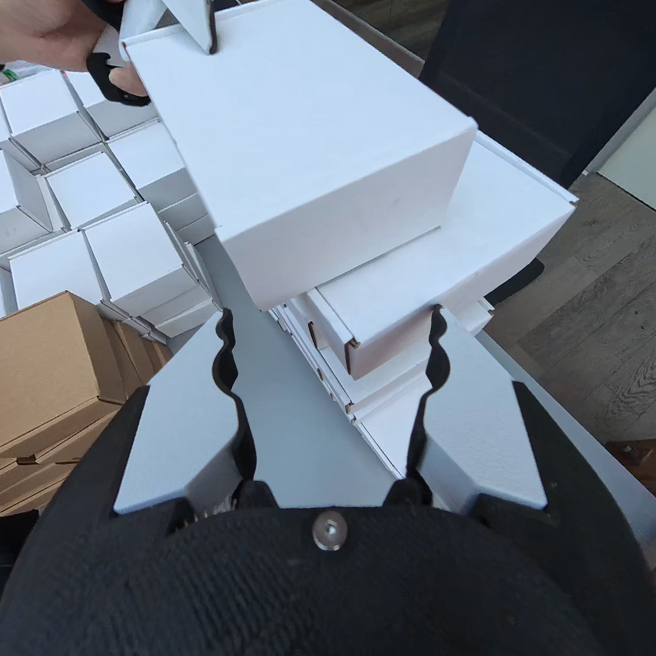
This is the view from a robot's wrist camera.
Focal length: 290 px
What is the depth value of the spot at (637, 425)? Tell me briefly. Somewhere near 111 cm.
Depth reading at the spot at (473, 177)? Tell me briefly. Depth: 17 cm.
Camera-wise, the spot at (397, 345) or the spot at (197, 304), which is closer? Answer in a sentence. The spot at (397, 345) is closer to the camera.
